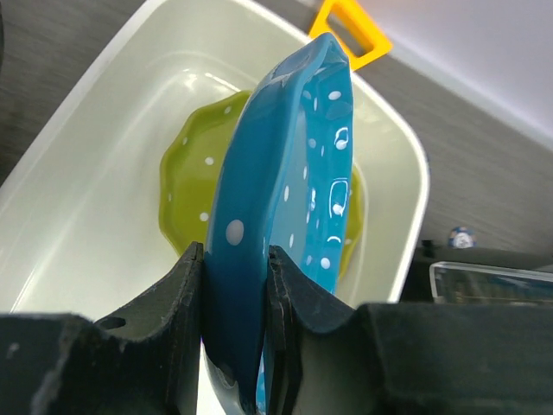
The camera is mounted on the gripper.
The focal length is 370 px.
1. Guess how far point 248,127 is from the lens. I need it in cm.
11.9 cm from the camera.
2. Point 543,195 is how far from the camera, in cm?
That's 54.2 cm.
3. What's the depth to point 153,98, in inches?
I'd say 12.4 in.
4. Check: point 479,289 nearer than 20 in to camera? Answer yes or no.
Yes.
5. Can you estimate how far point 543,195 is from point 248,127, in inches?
~22.3 in
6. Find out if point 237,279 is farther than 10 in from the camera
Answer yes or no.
No.
